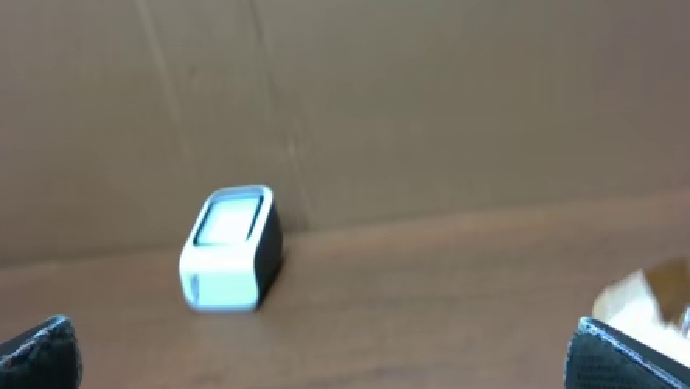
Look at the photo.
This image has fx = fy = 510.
the point at (658, 229) distance to camera = 526 millimeters.
estimated depth of the point at (510, 293) = 482 millimeters.
distance from camera to the point at (125, 335) = 543 millimeters.
